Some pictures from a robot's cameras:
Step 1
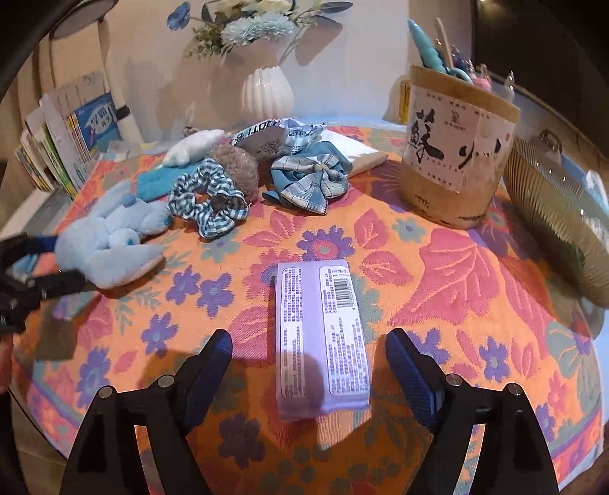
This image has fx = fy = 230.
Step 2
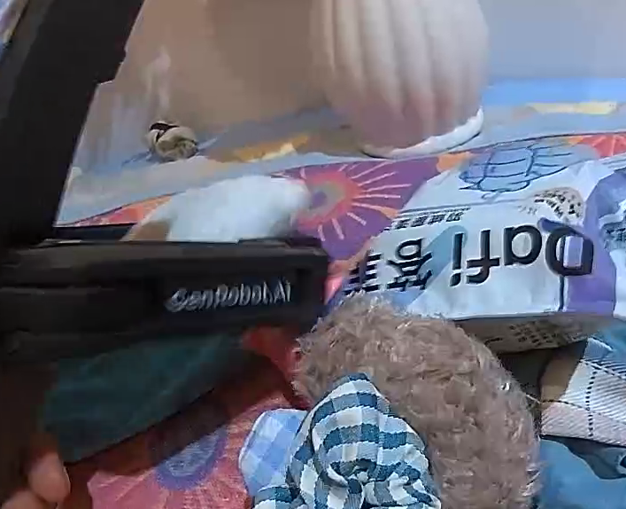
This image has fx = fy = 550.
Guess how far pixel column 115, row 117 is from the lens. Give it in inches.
17.5 in
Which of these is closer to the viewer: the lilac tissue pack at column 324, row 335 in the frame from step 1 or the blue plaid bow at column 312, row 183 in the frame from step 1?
The lilac tissue pack
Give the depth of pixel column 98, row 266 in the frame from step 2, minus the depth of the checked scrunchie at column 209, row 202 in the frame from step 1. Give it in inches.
-2.7 in
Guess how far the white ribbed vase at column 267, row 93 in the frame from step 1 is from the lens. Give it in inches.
11.1 in
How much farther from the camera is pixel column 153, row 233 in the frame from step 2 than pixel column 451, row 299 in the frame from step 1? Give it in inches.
3.3 in
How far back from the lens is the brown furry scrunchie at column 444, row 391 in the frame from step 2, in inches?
3.6 in
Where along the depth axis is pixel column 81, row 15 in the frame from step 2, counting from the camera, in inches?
4.0 in
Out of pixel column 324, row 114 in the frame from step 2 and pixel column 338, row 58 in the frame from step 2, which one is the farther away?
Pixel column 324, row 114 in the frame from step 2
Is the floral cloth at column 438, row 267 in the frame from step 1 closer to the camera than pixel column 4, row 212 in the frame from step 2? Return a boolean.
False
